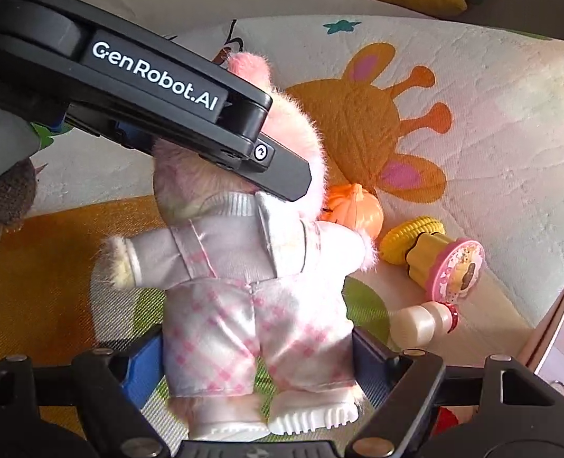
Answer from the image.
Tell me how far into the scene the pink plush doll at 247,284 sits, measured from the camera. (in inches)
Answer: around 4.8 inches
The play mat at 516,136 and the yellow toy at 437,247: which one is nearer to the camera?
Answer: the yellow toy
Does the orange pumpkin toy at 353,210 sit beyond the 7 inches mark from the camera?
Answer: yes
